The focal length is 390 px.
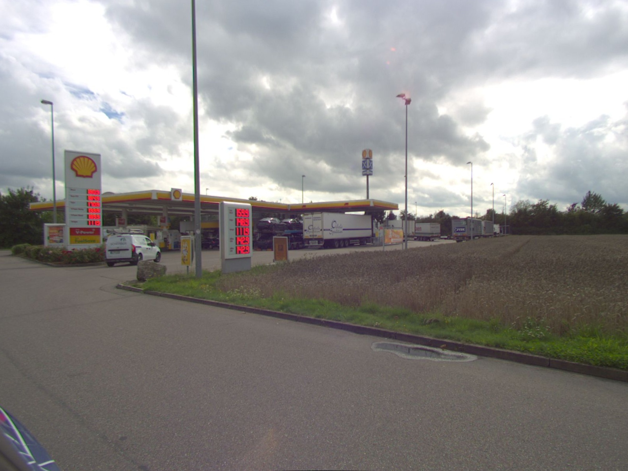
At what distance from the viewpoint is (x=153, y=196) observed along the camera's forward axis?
3653 centimetres

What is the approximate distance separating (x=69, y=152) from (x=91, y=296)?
1934cm

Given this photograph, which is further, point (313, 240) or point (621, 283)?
point (313, 240)

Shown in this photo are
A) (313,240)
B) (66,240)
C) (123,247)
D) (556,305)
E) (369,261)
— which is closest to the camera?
(556,305)

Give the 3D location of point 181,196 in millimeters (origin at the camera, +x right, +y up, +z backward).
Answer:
(-13017, 3792, -39085)

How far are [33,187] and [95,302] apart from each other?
2792 inches

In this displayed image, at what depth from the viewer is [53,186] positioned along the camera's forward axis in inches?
1261

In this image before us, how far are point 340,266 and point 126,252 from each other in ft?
49.3

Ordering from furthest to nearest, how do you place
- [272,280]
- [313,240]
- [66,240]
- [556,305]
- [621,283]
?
[313,240]
[66,240]
[272,280]
[621,283]
[556,305]

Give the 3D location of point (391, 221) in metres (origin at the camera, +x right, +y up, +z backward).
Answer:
(14.82, 2.54, -74.10)

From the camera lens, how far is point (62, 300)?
9851 millimetres

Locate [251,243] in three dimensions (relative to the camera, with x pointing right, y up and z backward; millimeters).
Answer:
(-2363, -299, -14984)

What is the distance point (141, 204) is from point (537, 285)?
40339 mm

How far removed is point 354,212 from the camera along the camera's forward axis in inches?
2376

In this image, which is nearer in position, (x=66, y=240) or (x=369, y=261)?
(x=369, y=261)

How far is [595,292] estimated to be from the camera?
262 inches

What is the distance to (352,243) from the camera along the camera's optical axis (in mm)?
50711

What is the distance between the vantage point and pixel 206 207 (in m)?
46.3

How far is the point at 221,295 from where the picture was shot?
31.9 ft

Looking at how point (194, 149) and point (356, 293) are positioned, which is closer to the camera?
point (356, 293)

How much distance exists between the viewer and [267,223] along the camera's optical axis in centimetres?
4188

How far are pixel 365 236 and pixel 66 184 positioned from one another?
35.2 meters

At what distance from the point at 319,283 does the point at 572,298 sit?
5615mm
